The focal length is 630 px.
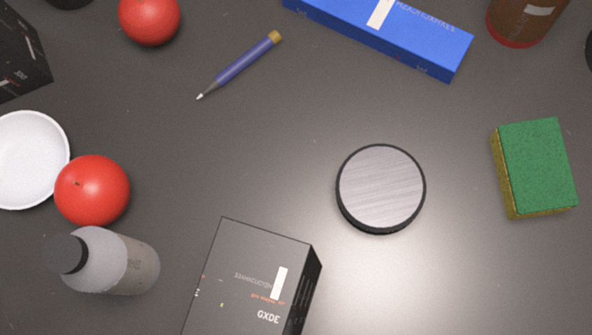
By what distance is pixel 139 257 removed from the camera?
55.6cm

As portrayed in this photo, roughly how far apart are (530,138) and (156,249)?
373 millimetres

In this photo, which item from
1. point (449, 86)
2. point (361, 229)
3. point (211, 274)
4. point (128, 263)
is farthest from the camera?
point (449, 86)

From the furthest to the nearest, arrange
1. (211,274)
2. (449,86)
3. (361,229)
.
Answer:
(449,86) > (361,229) > (211,274)

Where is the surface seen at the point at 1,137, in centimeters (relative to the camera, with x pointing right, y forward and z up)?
(-30.5, 65.0, 3.1)

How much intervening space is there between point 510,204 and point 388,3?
228 mm

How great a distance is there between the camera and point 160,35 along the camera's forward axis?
0.635m

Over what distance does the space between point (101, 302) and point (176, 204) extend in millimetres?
119

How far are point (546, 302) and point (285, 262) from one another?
0.305 m

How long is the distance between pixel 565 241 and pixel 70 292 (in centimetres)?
48.1

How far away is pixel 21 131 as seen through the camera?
653 millimetres

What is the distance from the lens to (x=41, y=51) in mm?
671

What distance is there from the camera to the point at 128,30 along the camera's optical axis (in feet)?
2.069

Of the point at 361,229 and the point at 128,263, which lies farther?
the point at 361,229

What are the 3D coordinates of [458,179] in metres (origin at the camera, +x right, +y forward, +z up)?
(0.159, 0.615, -0.012)

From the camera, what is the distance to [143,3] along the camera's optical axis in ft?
2.030

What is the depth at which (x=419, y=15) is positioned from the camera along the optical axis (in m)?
0.618

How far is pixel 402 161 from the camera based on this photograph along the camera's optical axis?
588 mm

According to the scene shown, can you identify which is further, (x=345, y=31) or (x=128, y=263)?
(x=345, y=31)

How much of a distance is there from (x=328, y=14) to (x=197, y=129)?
17.7 cm

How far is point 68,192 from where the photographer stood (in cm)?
57.6

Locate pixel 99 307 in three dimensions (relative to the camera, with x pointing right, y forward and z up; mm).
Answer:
(-192, 614, -137)
